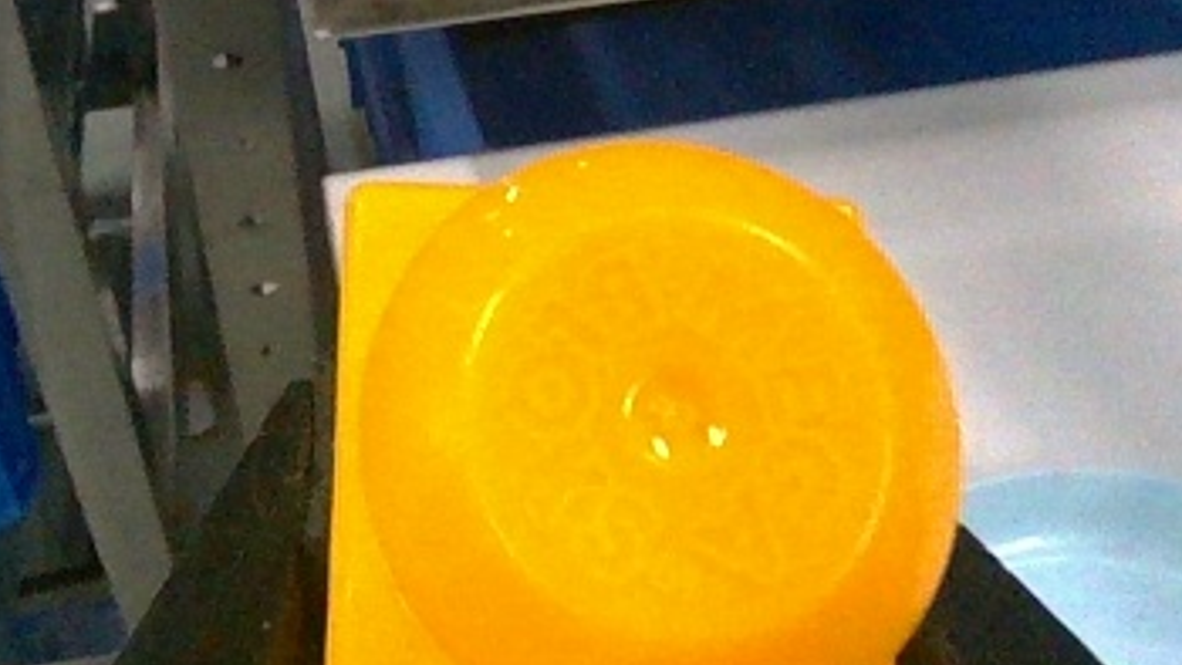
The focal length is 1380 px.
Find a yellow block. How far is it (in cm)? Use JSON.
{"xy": [650, 454], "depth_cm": 6.4}
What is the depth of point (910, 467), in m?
0.064
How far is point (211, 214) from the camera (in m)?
0.626
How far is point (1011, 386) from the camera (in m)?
0.385
